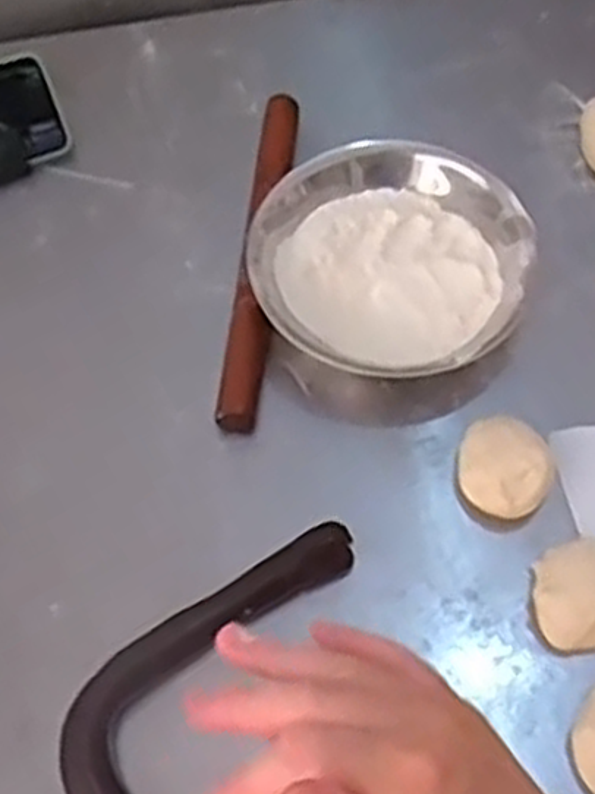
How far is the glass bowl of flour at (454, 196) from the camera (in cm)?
73.6
